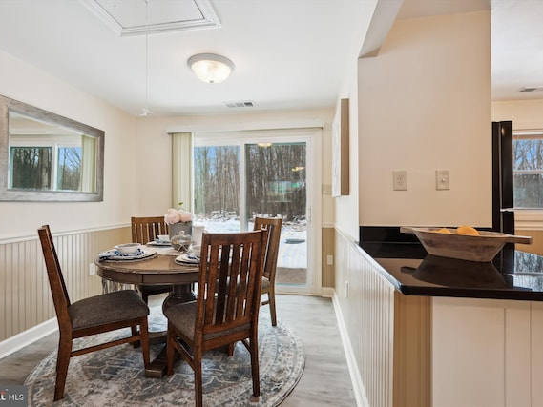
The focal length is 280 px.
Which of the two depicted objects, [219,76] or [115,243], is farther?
[115,243]

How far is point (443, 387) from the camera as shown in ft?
3.10

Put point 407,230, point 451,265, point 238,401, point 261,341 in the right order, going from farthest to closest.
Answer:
point 261,341
point 238,401
point 407,230
point 451,265

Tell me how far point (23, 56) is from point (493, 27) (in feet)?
11.0

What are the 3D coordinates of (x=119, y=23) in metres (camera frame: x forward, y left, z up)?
(1.75, 0.95, 1.12)

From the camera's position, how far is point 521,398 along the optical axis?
902 mm

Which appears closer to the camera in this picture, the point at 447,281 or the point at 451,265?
the point at 447,281

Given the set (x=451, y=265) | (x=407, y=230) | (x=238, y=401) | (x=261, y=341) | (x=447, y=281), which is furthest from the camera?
(x=261, y=341)

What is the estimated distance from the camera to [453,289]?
0.81 metres

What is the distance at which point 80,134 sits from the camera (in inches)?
109

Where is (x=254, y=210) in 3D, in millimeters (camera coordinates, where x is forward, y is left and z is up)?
(3595, 222, -85)

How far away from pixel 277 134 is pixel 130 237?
224 cm

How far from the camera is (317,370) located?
6.21 feet

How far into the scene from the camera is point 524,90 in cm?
285

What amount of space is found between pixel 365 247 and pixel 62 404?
185 cm

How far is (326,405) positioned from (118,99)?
3.36m

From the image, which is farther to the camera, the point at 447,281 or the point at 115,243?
the point at 115,243

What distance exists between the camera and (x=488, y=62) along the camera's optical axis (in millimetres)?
1614

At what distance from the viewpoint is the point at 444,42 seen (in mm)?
1644

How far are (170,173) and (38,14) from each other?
2134 millimetres

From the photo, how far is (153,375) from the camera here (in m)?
1.74

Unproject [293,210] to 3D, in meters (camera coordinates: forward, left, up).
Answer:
(3.53, -0.27, -0.08)

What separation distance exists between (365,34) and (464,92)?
2.20 feet
